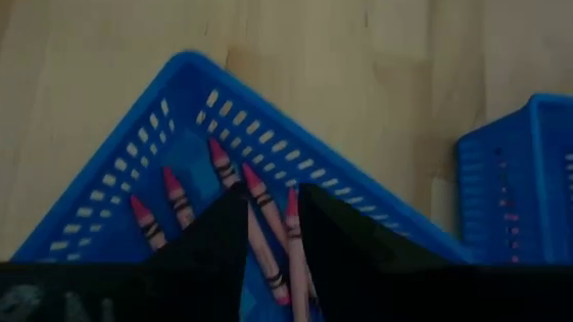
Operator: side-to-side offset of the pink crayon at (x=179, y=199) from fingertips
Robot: 4.4 cm to the left
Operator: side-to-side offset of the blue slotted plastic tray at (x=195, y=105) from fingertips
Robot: 3.4 cm to the left
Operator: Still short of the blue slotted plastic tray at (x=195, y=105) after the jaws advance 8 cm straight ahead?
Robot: no
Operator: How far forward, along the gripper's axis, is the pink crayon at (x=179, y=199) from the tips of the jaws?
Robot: 4.4 cm
